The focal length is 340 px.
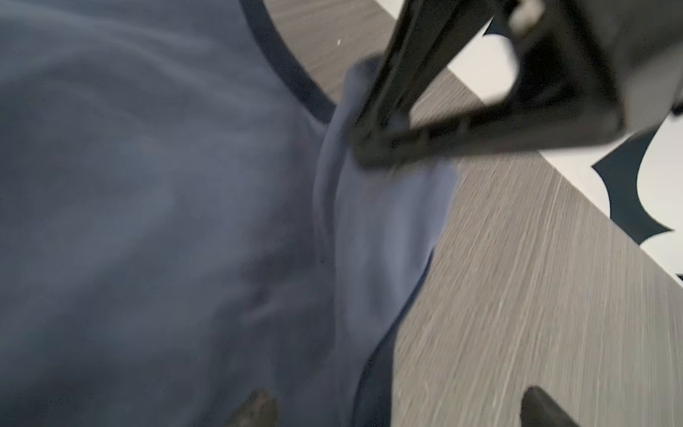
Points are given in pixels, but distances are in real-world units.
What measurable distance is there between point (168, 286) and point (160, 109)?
9.1cm

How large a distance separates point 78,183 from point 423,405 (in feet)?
0.592

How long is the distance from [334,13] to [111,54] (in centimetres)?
18.5

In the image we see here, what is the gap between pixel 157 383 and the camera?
13.5cm

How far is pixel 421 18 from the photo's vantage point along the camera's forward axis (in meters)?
0.097

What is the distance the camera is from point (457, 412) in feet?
0.532

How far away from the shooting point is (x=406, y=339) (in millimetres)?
173

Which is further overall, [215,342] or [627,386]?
[627,386]

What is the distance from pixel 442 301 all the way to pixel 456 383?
1.65 inches

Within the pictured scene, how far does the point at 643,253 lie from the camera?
0.296 metres

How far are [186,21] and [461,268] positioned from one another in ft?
0.722

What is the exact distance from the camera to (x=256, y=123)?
0.213 metres

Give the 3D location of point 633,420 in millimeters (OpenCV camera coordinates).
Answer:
(193, 129, 193)

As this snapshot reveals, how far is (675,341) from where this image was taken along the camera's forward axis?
9.78 inches

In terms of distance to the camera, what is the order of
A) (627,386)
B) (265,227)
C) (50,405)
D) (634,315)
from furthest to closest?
1. (634,315)
2. (627,386)
3. (265,227)
4. (50,405)

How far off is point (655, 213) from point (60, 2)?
51.8 centimetres

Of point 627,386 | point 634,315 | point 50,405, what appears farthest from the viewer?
point 634,315

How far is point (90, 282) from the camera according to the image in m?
0.146

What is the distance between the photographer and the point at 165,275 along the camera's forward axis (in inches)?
6.09

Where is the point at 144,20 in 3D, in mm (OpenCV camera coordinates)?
(-108, -102, 211)

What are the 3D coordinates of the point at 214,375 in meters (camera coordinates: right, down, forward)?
(-0.049, 0.060, 0.142)

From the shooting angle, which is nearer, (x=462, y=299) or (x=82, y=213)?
(x=82, y=213)

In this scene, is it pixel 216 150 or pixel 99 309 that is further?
pixel 216 150
